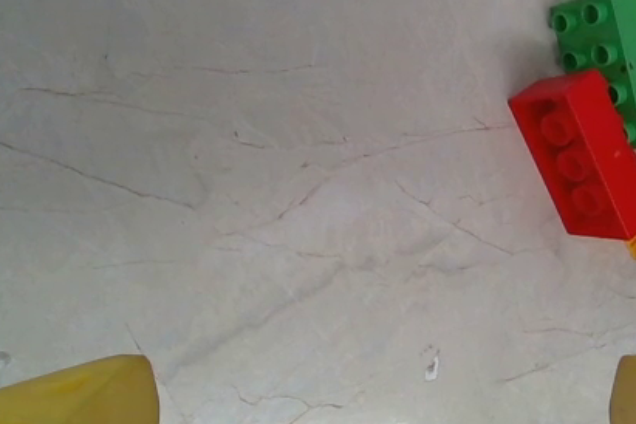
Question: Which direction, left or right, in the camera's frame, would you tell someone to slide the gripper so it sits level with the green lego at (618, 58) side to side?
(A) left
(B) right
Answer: B

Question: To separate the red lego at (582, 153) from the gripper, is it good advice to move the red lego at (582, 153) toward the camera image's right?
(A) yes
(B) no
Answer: A

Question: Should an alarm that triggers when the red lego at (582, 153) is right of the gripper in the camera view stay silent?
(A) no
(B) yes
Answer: A

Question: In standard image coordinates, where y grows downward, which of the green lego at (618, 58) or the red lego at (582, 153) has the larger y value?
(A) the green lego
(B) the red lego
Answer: B

